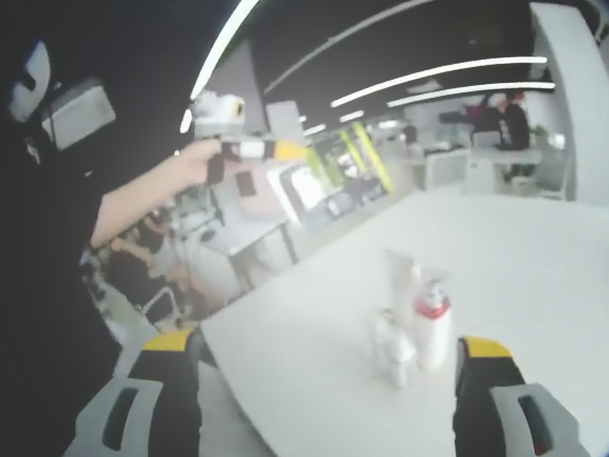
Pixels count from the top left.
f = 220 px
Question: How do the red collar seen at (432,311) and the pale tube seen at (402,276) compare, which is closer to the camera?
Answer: red collar

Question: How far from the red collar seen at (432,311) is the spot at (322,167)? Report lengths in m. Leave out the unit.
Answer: 0.244

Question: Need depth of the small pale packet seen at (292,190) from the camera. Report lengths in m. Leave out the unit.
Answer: 0.339

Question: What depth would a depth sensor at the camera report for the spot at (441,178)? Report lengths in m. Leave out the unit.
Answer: 1.569

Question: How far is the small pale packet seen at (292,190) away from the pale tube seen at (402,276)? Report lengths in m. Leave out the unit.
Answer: 0.199

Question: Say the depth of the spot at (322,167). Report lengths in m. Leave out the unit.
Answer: 0.320

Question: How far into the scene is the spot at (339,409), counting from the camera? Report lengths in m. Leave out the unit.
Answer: 0.240

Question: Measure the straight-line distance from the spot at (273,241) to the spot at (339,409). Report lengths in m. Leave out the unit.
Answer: 2.026

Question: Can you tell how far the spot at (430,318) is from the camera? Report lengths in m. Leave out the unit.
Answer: 0.215

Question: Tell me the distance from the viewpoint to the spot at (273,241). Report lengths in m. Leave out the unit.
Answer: 2.232

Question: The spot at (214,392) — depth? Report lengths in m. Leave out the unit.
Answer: 0.314

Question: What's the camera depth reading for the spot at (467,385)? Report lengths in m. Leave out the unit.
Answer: 0.051

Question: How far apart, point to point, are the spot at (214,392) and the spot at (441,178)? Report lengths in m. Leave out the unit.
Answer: 1.939

